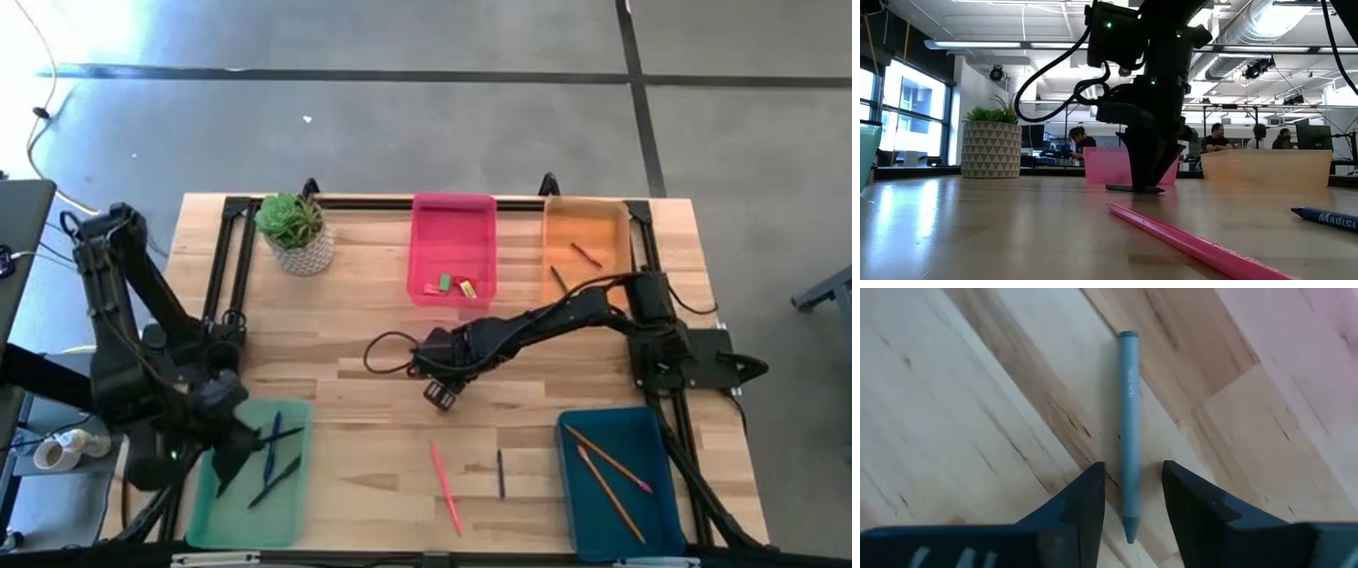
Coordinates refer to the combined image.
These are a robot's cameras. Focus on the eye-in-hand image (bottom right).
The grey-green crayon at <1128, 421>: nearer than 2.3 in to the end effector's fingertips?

yes

